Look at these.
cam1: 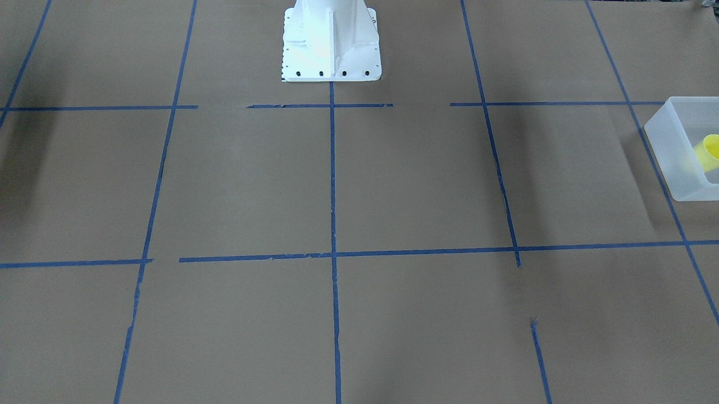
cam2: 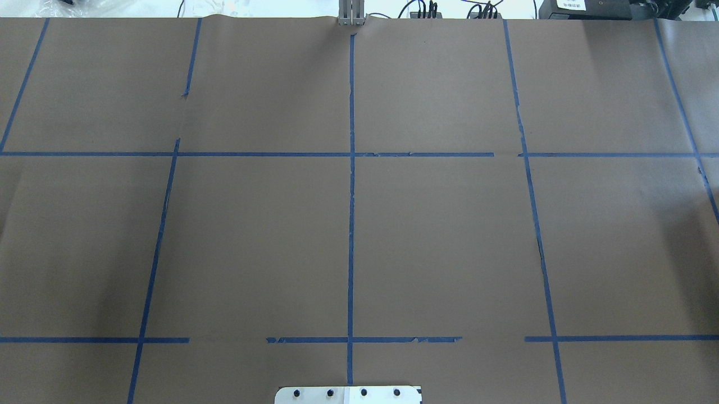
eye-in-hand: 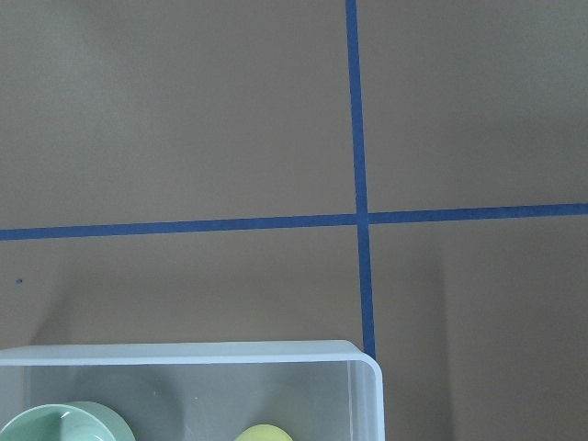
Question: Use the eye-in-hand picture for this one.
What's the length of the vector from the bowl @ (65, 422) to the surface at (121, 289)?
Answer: 12.7 cm

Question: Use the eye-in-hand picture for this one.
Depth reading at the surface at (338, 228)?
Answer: 38.1 cm

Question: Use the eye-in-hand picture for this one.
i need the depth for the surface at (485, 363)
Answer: 36.1 cm

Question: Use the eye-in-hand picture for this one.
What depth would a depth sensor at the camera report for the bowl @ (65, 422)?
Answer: 38.2 cm

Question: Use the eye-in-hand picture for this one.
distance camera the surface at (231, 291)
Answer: 38.3 cm

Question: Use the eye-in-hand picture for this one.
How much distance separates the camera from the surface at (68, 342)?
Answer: 39.4 cm

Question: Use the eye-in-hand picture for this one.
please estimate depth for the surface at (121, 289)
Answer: 39.1 cm

